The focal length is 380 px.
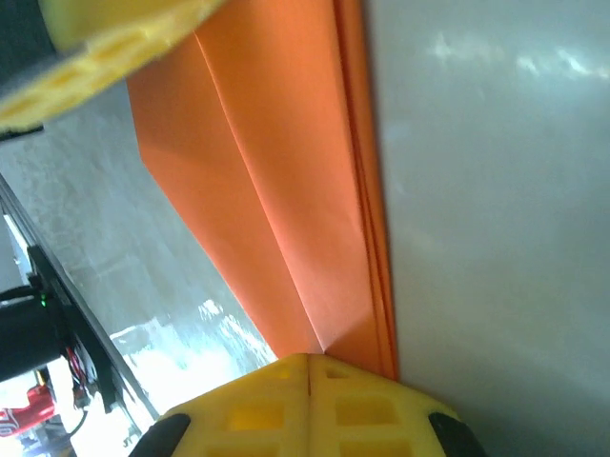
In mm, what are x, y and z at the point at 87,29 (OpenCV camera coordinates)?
(-32, -30, 55)

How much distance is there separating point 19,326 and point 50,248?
0.070 meters

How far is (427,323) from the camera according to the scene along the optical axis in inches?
2.62

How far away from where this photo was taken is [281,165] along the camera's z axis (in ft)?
0.271

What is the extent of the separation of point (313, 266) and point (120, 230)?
0.425 ft

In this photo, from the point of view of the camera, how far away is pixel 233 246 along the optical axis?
10.7cm

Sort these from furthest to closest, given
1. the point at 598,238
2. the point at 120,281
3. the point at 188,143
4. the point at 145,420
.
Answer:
the point at 145,420 > the point at 120,281 > the point at 188,143 > the point at 598,238

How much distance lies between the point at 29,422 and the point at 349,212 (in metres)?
0.908

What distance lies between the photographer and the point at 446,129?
0.181ft

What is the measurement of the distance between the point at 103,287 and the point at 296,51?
0.701 ft

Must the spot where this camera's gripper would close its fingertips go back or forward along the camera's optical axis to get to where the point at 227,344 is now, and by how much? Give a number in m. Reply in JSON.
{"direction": "forward", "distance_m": 0.033}

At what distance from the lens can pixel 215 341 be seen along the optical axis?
0.437 feet

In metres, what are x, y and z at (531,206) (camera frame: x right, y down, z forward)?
(0.030, -0.004, 0.050)

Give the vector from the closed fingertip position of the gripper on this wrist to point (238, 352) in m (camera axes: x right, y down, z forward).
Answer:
(-0.022, 0.004, 0.029)

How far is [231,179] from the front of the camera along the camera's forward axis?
99 mm

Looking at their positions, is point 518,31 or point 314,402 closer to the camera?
point 518,31

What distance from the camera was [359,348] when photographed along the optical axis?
8.1cm

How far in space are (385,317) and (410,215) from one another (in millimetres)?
22

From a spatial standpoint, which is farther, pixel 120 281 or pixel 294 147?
pixel 120 281

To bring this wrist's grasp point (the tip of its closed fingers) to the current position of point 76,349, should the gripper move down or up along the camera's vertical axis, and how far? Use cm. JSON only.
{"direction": "down", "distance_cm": 6.7}

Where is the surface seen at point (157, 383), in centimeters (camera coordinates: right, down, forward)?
(-7.9, 8.1, 20.0)

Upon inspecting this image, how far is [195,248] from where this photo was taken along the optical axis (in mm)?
125

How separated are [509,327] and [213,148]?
8.1cm

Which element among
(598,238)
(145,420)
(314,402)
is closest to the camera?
(598,238)

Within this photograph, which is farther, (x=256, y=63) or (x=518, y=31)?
(x=256, y=63)

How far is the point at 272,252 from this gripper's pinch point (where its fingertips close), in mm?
32

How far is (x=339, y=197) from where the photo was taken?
0.073 meters
